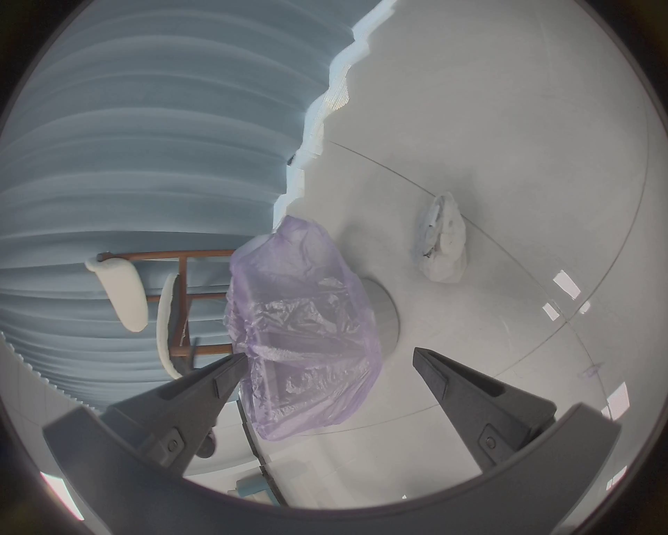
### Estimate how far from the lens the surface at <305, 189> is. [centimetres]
It's 54.2cm away.

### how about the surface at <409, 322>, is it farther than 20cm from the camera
yes

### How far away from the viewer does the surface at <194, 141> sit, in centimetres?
That's 40.3cm.

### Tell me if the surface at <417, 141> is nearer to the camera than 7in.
no

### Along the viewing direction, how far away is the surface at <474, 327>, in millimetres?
I'd estimate 199mm.

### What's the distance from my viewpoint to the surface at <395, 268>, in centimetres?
30.5cm, roughly.

